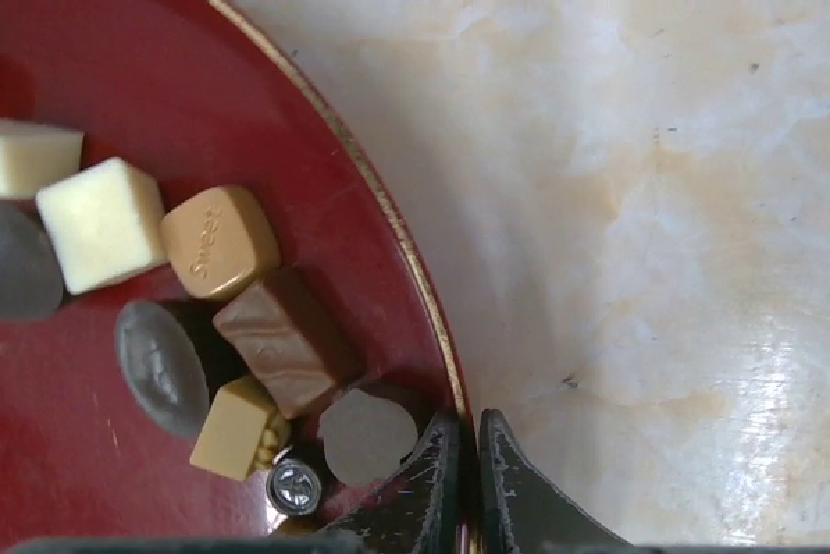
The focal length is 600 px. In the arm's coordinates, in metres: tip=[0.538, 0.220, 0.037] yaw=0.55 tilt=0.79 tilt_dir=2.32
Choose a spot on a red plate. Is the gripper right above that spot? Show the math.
Red plate: at (38, 458)
Going straight down, the gripper lands at: (484, 411)
Gap right in the image: about -0.135 m
Gap up in the image: about -0.019 m
Image right, in the arm's axes = (cos(yaw), sin(yaw)) = (cos(0.55), sin(0.55)) = (0.853, 0.523)
Image up, in the arm's axes = (-sin(yaw), cos(yaw)) = (-0.523, 0.853)
Move = gap right * image right + gap up * image up = -0.135 * (0.853, 0.523) + (-0.019) * (-0.523, 0.853) = (-0.105, -0.087) m
New position = tip + move = (0.538, 0.220) + (-0.105, -0.087) = (0.433, 0.133) m
Length of the move = sqrt((-0.105)^2 + (-0.087)^2) = 0.136 m
Lined up (within 0.02 m)? 0.136 >= 0.02, so no
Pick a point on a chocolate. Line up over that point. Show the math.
Chocolate: at (284, 334)
Going straight down, the gripper lands at: (484, 411)
Gap right in the image: about -0.045 m
Gap up in the image: about 0.022 m
Image right, in the arm's axes = (cos(yaw), sin(yaw)) = (cos(0.55), sin(0.55)) = (0.853, 0.523)
Image up, in the arm's axes = (-sin(yaw), cos(yaw)) = (-0.523, 0.853)
Move = gap right * image right + gap up * image up = -0.045 * (0.853, 0.523) + 0.022 * (-0.523, 0.853) = (-0.050, -0.005) m
New position = tip + move = (0.538, 0.220) + (-0.050, -0.005) = (0.488, 0.215) m
Length of the move = sqrt((-0.050)^2 + (-0.005)^2) = 0.050 m
Lined up to begin with (within 0.02 m)? 0.050 >= 0.02, so no
